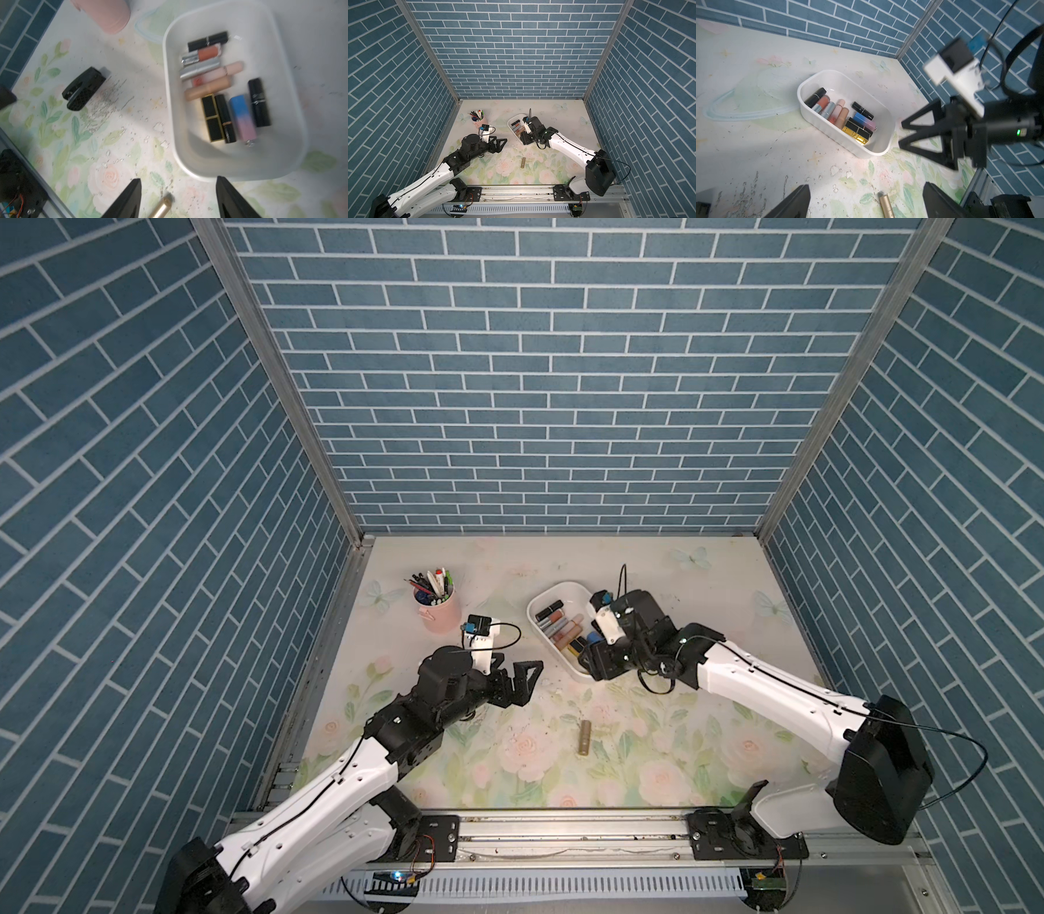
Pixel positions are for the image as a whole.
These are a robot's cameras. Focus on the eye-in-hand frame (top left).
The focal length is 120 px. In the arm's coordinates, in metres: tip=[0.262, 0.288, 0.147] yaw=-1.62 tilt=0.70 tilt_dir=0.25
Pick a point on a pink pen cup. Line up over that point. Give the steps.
Pink pen cup: pixel (109, 15)
Where the gripper would land: (194, 158)
Error right in the image ≈ -0.183 m
Error up in the image ≈ 0.291 m
Image right, in the arm's axes = (cos(yaw), sin(yaw)) = (cos(-1.62), sin(-1.62)) = (-0.049, -0.999)
Image up, in the arm's axes = (-sin(yaw), cos(yaw)) = (0.999, -0.049)
Move = error right × image right + error up × image up = -0.183 × (-0.049, -0.999) + 0.291 × (0.999, -0.049) = (0.300, 0.169) m
Goal = tip + move = (0.262, 0.288) + (0.300, 0.169) = (0.562, 0.457) m
Length of the move = √(0.300² + 0.169²) = 0.344 m
Lined up already (within 0.02 m)? 0.344 ≥ 0.02, so no
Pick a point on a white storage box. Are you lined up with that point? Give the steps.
White storage box: pixel (165, 56)
Where the gripper would land: (194, 158)
Error right in the image ≈ -0.035 m
Error up in the image ≈ 0.152 m
Image right, in the arm's axes = (cos(yaw), sin(yaw)) = (cos(-1.62), sin(-1.62)) = (-0.049, -0.999)
Image up, in the arm's axes = (-sin(yaw), cos(yaw)) = (0.999, -0.049)
Move = error right × image right + error up × image up = -0.035 × (-0.049, -0.999) + 0.152 × (0.999, -0.049) = (0.154, 0.028) m
Goal = tip + move = (0.262, 0.288) + (0.154, 0.028) = (0.416, 0.316) m
Length of the move = √(0.154² + 0.028²) = 0.157 m
Lined up (within 0.02 m)? 0.157 ≥ 0.02, so no
